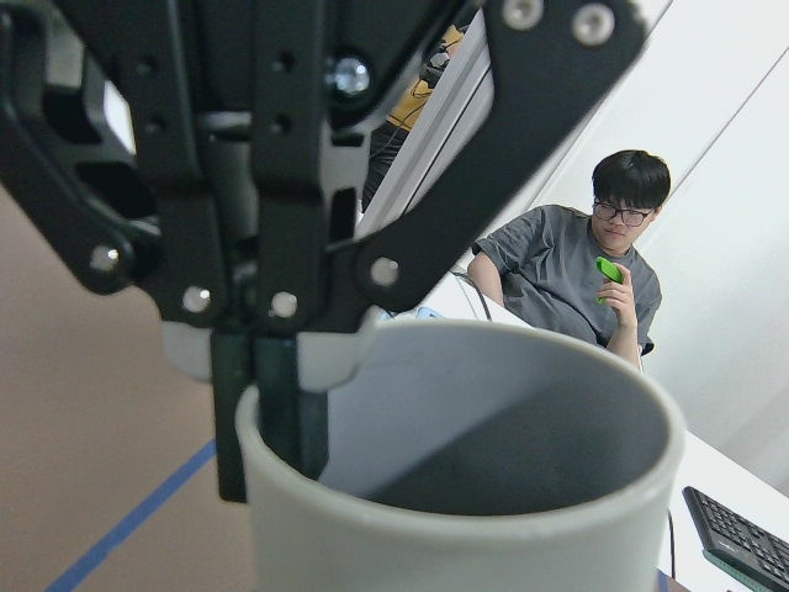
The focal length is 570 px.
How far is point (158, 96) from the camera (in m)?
0.104
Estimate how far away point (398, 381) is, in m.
0.145
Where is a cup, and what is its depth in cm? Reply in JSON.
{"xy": [506, 456], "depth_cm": 14.5}
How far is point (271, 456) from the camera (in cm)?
9.7
